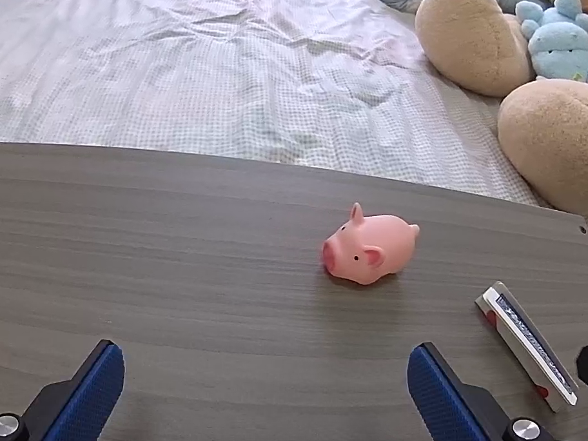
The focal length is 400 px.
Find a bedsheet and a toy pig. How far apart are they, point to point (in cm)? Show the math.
Bedsheet: at (225, 47), depth ≈ 53.9 cm
Toy pig: at (371, 247), depth ≈ 18.3 cm
Gap across the image ≈ 31.1 cm
Depth gap = 53.9 - 18.3 = 35.6 cm
Total distance = √(gap across the image² + depth gap²) = √(31.1² + 35.6²) = 47.3 cm
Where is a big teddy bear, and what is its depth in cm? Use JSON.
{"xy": [561, 128], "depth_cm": 35.3}
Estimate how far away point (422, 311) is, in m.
0.20
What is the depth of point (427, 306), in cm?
20.2
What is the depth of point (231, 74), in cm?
49.4
